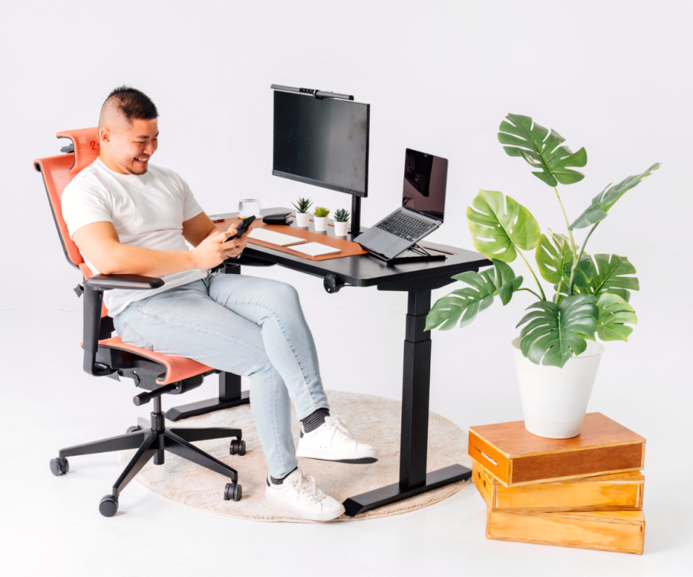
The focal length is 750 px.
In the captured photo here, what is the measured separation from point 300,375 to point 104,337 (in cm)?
75

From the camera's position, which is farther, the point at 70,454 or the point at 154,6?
the point at 154,6

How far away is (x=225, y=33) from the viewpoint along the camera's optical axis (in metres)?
4.51

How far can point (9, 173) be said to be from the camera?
457 cm

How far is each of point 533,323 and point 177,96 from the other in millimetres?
3179

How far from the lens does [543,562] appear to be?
2.15m

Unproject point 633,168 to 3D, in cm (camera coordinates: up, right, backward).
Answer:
(75, 178, -468)

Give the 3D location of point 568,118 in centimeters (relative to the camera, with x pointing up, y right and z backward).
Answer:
(104, 136, -462)

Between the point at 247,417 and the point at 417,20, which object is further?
the point at 417,20

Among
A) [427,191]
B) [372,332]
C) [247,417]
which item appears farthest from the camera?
[372,332]

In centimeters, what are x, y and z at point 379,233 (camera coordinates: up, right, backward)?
(19, 11, -259)

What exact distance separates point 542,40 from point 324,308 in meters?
2.07

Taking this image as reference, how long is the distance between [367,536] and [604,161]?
3222 millimetres

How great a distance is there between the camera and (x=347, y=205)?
15.8 ft

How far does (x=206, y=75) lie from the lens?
4566 millimetres

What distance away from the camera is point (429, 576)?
2.10 metres

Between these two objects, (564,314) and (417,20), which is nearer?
(564,314)

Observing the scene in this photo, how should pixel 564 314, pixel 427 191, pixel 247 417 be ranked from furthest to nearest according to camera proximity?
pixel 247 417 > pixel 427 191 > pixel 564 314

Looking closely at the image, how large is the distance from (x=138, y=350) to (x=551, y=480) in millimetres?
1289

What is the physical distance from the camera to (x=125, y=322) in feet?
7.83

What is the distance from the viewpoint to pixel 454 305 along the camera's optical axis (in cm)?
213

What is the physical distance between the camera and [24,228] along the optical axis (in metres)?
4.70

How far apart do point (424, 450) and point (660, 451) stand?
0.99 meters
